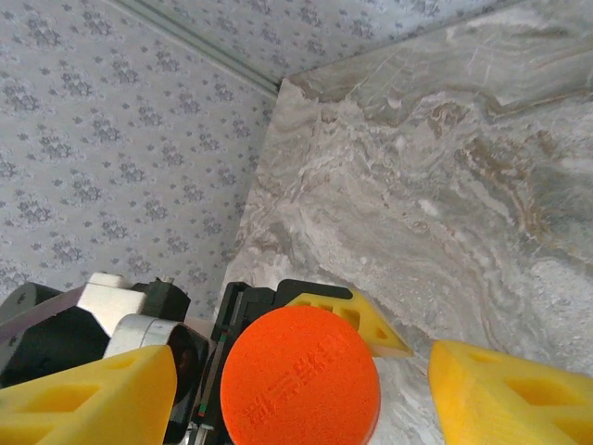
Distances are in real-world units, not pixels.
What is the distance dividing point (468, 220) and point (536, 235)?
71 millimetres

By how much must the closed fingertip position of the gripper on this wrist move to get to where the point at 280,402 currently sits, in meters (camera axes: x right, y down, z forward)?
(-0.006, 0.017, 0.012)

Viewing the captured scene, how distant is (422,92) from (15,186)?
659 mm

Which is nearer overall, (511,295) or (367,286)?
(511,295)

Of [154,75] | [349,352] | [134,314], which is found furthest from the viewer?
[154,75]

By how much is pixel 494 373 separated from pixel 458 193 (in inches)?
15.20

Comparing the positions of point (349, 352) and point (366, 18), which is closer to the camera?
point (349, 352)

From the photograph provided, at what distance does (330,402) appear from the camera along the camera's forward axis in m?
0.103

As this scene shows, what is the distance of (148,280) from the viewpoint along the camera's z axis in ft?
2.437

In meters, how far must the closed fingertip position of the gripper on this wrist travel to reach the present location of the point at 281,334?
0.024

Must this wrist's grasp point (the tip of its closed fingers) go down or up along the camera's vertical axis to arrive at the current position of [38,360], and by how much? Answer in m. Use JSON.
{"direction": "down", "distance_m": 0.032}

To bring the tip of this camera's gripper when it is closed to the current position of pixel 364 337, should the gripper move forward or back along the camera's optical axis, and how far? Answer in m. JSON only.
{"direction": "forward", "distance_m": 0.073}

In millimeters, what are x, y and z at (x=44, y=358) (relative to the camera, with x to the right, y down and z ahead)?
(-126, 67, 178)

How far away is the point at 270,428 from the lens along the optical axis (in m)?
0.102

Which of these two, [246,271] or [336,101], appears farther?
[246,271]

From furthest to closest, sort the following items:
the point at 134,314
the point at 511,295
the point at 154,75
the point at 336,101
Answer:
the point at 154,75 > the point at 336,101 > the point at 511,295 > the point at 134,314

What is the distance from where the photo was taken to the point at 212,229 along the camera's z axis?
818 mm

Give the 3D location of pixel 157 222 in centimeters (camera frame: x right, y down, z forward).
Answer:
(-28.7, -0.2, 74.3)

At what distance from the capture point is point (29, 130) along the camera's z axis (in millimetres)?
598

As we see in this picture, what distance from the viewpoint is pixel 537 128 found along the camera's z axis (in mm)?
373

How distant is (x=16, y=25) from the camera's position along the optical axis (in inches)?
22.57

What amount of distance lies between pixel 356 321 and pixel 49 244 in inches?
25.67

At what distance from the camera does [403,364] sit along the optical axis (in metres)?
0.420

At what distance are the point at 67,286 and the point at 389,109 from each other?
63.7 cm

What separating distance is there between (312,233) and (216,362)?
422 mm

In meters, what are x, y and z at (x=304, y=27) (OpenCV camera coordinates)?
(0.011, -0.336, 0.617)

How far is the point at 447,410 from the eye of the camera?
8.3cm
